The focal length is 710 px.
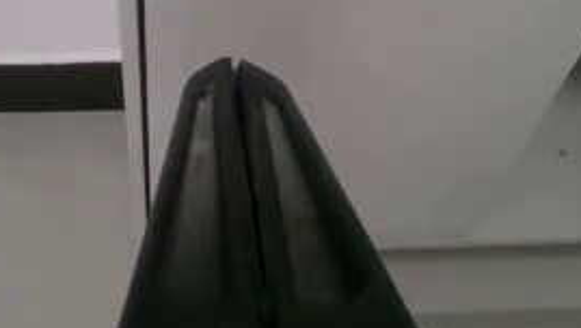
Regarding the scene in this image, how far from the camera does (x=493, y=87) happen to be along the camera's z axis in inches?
17.92

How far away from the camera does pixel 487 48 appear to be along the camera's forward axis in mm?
426

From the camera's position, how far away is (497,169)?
0.530 metres

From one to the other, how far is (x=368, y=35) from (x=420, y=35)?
3.0cm

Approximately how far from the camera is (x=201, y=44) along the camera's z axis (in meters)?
0.383

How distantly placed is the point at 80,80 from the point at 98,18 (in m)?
0.081

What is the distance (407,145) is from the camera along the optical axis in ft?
1.603

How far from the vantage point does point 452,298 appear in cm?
73.0

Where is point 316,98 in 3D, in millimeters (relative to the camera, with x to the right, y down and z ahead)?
(13, -41, 435)

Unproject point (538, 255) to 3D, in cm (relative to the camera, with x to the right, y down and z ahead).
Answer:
(23.9, 8.9, 74.7)

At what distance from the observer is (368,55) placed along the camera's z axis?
413mm

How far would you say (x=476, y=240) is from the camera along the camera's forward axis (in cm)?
60.6

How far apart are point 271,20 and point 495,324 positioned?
1.585 ft

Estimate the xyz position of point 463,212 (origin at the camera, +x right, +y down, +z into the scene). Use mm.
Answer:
(128, 36, 569)

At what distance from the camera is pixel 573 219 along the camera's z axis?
25.03 inches

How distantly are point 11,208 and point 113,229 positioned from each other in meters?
0.111
